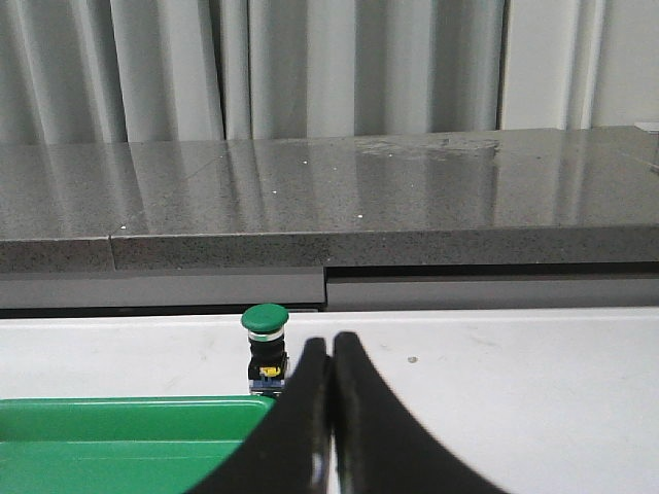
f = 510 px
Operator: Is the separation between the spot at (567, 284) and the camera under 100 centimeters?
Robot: yes
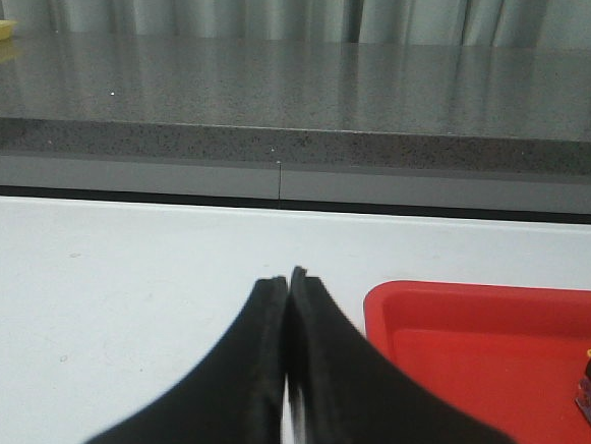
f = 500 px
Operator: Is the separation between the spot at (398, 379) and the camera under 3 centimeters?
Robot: no
